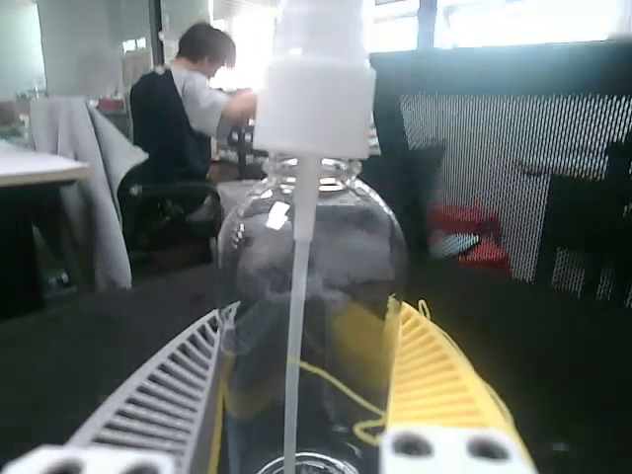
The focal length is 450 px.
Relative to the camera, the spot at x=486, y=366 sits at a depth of 31.1 cm.
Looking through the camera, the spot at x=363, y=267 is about 9.0 cm away.
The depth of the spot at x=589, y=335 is 35.8 cm.
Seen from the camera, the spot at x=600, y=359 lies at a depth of 32.3 cm.
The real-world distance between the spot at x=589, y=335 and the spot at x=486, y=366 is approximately 11.2 cm.
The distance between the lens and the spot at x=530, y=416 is 26.2 cm.
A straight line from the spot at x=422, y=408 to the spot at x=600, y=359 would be 30.8 cm long.
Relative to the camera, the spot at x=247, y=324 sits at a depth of 9.3 cm.
